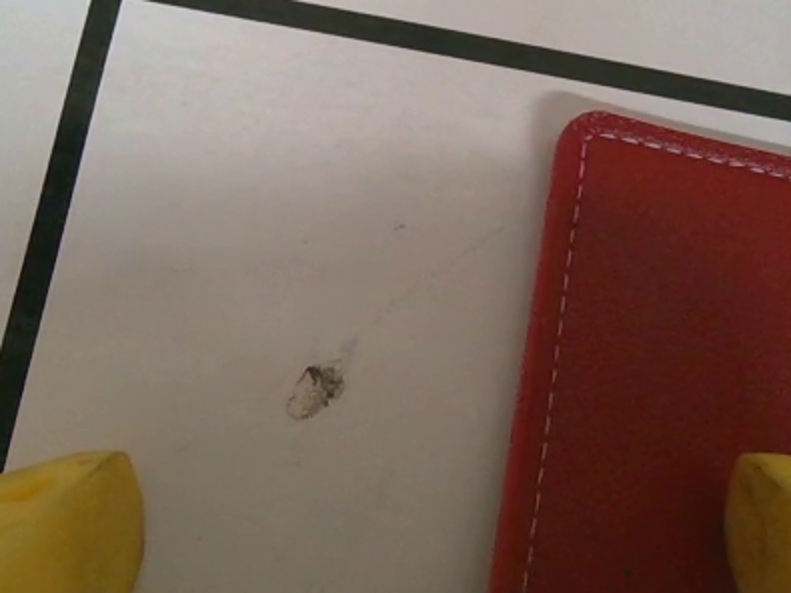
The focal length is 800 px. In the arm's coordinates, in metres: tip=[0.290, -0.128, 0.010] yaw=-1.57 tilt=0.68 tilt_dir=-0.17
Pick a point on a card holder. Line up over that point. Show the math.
Card holder: at (745, 359)
Going straight down, the gripper lands at: (427, 485)
Gap right in the image ≈ 0.040 m
Gap up in the image ≈ 0.015 m
Image right, in the arm's axes = (cos(yaw), sin(yaw)) = (cos(-1.57), sin(-1.57)) = (0.001, -1.000)
Image up, in the arm's axes = (-sin(yaw), cos(yaw)) = (1.000, 0.001)
Move = gap right × image right + gap up × image up = 0.040 × (0.001, -1.000) + 0.015 × (1.000, 0.001) = (0.015, -0.040) m
Goal = tip + move = (0.290, -0.128) + (0.015, -0.040) = (0.305, -0.168) m
Length of the move = √(0.015² + (-0.040)²) = 0.043 m
Lined up already (within 0.02 m)? 0.043 ≥ 0.02, so no
